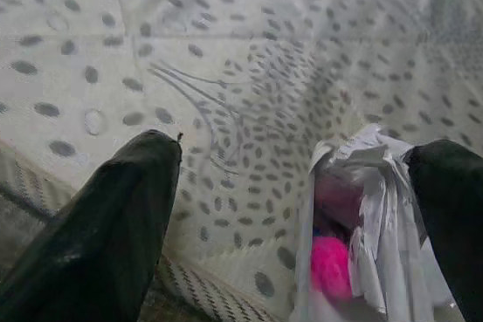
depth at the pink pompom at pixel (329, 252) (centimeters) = 10.9
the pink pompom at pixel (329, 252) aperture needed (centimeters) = 1.1
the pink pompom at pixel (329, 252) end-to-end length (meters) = 0.017
